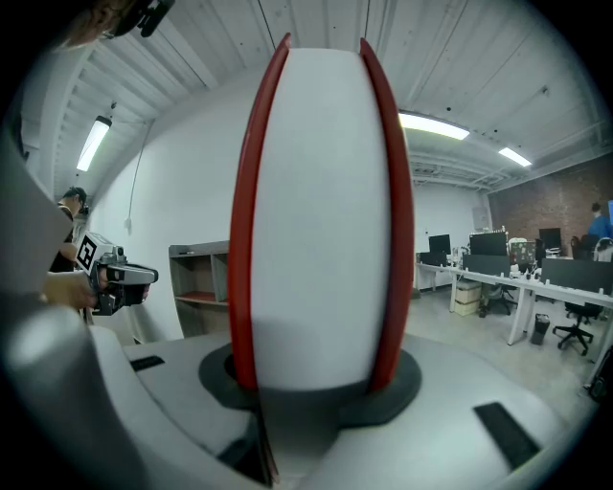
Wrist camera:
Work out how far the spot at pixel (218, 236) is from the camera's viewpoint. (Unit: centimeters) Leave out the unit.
69.7
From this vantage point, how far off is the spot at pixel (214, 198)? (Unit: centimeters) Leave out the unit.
71.5
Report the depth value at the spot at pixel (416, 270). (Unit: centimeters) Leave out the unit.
282.1
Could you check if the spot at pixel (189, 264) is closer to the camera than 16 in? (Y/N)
N
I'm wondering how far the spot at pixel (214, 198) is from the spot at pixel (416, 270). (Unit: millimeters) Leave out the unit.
3753
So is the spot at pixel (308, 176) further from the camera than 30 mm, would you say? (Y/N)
Y
